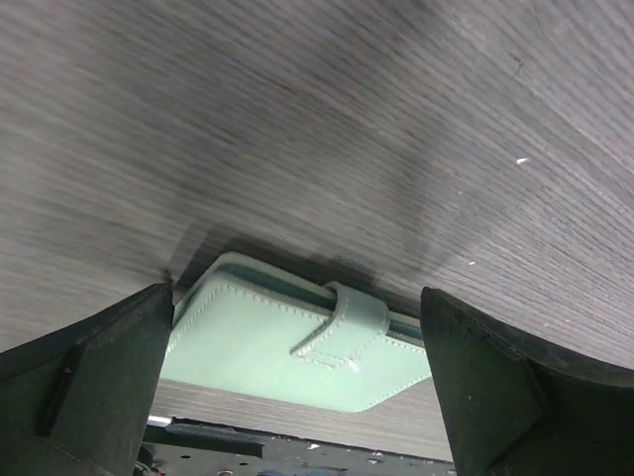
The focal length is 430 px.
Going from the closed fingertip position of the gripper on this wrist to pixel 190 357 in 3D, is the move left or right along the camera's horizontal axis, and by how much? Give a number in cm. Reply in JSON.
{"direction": "left", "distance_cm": 3.9}

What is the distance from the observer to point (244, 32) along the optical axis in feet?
0.297

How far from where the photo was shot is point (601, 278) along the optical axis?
0.172 m

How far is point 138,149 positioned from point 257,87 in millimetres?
36

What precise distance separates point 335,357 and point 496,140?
93mm

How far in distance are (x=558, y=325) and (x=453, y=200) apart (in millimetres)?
107

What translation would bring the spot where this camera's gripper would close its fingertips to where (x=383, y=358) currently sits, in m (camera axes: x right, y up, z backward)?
(0.034, -0.027, -0.014)

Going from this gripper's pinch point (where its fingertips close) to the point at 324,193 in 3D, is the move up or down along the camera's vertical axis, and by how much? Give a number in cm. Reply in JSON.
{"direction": "up", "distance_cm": 3.2}

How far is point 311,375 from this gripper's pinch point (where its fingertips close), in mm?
42

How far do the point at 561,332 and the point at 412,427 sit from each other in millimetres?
124

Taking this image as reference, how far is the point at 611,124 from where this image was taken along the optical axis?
0.118 m

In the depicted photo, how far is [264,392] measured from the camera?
180mm

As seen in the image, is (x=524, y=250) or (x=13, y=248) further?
(x=524, y=250)

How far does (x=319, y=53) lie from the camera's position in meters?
0.095

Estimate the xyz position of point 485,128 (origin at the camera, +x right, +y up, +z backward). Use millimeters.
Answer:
(45, 29, -115)

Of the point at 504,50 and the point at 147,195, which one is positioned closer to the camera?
the point at 504,50

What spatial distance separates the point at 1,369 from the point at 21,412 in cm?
1.1

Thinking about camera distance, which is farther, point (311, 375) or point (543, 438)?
point (311, 375)

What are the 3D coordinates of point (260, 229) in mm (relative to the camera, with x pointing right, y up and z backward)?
(-18, 3, -134)

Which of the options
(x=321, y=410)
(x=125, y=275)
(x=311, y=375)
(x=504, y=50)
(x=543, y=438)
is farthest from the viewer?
(x=321, y=410)

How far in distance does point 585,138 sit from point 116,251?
0.144 m

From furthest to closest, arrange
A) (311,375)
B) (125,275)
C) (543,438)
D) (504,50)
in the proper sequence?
(311,375)
(125,275)
(504,50)
(543,438)

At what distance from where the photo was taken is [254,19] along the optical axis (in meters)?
0.089

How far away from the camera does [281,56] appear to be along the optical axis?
0.312 ft

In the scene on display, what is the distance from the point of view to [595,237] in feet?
0.500

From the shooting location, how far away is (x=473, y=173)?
126 mm

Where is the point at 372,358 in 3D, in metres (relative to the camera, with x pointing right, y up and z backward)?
(0.021, -0.046, -0.163)
